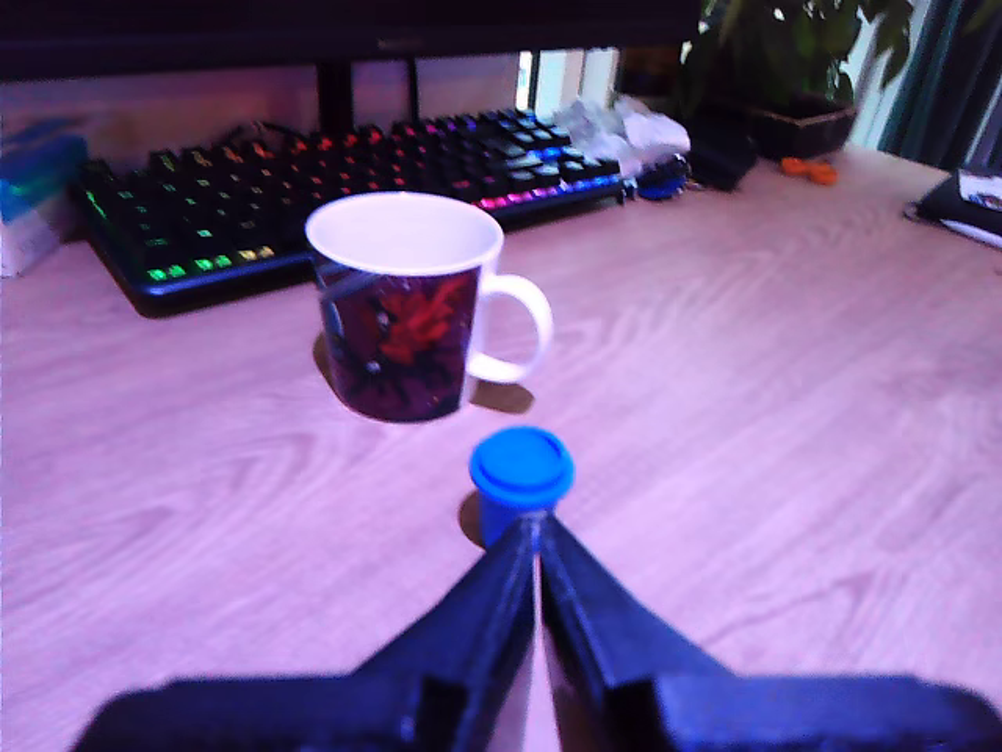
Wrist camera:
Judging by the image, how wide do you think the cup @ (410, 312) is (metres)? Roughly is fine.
roughly 0.09 metres
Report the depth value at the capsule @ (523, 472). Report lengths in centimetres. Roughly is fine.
roughly 24 centimetres
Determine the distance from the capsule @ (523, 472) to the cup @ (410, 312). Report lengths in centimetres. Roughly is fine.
roughly 8 centimetres
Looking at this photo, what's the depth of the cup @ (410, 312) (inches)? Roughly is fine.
roughly 11 inches
